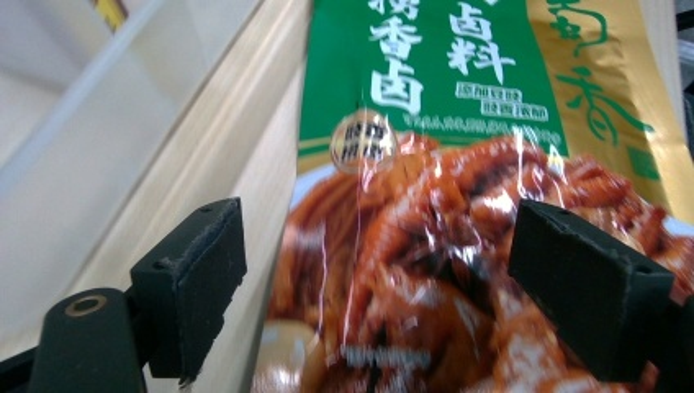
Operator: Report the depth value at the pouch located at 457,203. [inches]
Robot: 4.8
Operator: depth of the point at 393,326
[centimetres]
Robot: 10.6
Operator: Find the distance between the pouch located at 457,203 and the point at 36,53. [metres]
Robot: 0.148
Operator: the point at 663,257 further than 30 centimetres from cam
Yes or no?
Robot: no
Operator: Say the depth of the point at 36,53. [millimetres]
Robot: 115
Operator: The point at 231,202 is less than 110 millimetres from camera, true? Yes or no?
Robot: yes
